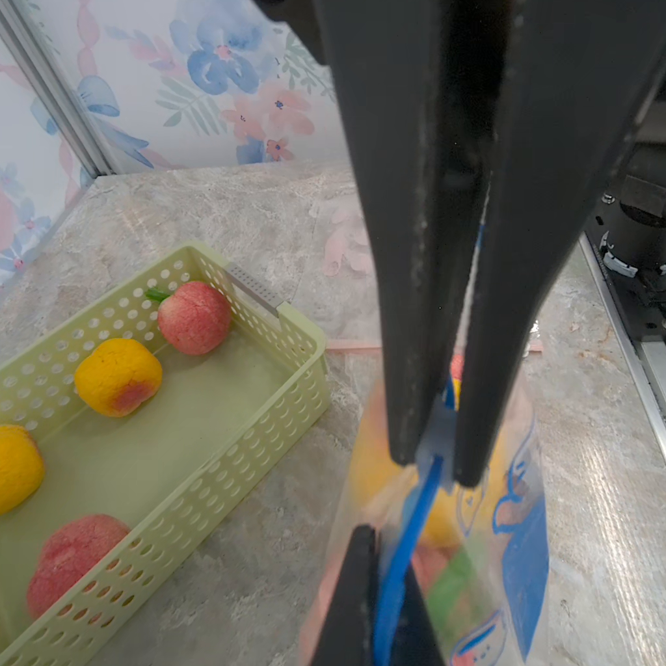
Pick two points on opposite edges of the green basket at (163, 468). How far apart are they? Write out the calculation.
Actual size: about 21.7 cm
Opposite edges: (7, 363), (158, 586)
Size in the image = sqrt((158 - 7)^2 + (586 - 363)^2) = 269 px
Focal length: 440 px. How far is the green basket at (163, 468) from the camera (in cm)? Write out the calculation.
Distance from the camera = focal length * actual size / size in the image = 440 * 21.7 / 269 = 35.5 cm
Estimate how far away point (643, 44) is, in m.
0.049
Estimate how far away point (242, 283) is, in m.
0.394
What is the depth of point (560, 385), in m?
0.381
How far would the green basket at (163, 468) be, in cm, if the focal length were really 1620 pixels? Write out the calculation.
Distance from the camera = focal length * actual size / size in the image = 1620 * 21.7 / 269 = 130.7 cm
